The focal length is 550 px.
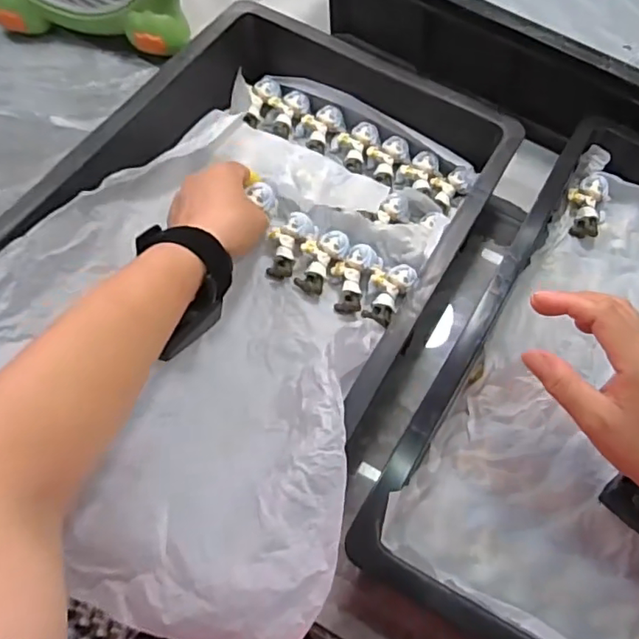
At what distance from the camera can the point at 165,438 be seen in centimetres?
40.2

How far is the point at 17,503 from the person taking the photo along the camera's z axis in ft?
0.908

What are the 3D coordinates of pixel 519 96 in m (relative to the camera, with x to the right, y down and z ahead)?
(0.212, -0.235, 0.554)

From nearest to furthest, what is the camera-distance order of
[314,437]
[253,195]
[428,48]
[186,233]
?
[314,437], [186,233], [253,195], [428,48]

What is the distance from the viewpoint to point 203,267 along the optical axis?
38.8 cm

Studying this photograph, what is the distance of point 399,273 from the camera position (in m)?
0.486

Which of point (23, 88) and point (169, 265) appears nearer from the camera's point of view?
point (169, 265)

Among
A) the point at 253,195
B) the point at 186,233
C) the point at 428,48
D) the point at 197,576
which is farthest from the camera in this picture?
the point at 428,48

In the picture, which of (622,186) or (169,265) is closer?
(169,265)

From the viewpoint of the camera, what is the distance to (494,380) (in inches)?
17.01

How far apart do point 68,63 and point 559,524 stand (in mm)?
675

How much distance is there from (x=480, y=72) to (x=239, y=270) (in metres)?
0.332

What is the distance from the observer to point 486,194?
451 millimetres

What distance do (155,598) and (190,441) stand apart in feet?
0.354

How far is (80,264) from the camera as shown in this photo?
48.1 centimetres

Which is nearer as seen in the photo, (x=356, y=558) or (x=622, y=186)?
(x=356, y=558)

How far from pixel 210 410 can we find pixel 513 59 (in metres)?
0.442

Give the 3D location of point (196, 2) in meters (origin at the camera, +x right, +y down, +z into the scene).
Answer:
(-0.136, -0.366, 0.671)

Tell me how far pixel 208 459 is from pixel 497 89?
18.35 inches

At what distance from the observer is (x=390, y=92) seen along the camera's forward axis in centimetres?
54.9

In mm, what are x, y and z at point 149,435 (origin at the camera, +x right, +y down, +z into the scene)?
(-111, 79, 399)

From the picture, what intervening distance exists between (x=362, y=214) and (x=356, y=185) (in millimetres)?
32

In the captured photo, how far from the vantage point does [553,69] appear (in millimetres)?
502
